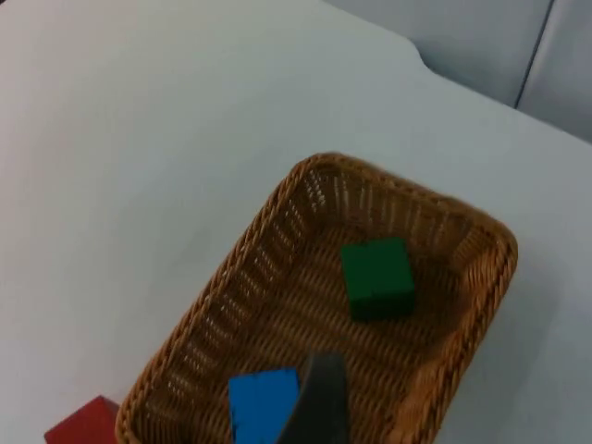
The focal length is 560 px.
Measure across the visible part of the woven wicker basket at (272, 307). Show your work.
Real span ≈ 19.6 cm
Opposite edges: (208, 282), (450, 400)
Span in pixels = √((450 − 208)² + (400 − 282)²) = 269 px
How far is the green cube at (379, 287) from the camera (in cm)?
45.5
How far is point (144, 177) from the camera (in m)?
0.579
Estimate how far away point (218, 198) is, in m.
0.556
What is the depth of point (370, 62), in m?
0.622
